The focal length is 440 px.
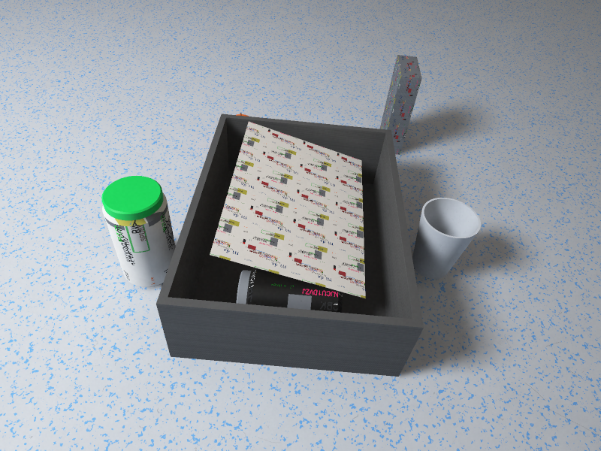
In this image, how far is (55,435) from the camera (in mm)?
496

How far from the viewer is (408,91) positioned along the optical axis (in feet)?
2.717

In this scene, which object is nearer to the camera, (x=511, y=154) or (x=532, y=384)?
(x=532, y=384)

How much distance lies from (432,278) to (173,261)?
0.400m

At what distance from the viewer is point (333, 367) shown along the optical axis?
1.871ft

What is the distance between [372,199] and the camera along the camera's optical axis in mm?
818

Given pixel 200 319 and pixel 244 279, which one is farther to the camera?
pixel 244 279

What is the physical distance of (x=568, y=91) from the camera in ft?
3.942

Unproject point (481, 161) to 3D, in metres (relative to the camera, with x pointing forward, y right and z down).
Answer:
(0.937, 0.387, -0.137)

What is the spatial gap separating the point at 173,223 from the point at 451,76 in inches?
34.90

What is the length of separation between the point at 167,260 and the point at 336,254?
0.241 m

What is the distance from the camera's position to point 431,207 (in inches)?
26.57

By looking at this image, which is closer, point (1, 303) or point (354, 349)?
point (354, 349)

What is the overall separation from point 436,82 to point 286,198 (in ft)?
2.427

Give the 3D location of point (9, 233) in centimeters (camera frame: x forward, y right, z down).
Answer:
(69.9, -46.3, 1.3)

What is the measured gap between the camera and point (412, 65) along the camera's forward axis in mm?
844

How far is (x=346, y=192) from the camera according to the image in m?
0.712
